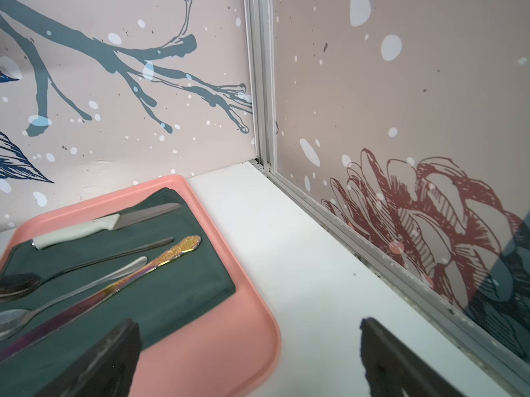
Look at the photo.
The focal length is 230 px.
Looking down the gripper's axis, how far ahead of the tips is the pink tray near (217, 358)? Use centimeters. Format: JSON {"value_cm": 5.4}
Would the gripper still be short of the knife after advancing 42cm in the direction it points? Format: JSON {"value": false}
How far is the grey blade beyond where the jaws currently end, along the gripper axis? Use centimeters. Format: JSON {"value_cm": 25.5}
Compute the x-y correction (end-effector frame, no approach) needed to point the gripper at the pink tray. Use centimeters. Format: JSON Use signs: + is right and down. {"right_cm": -2.6, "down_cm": 11.1}
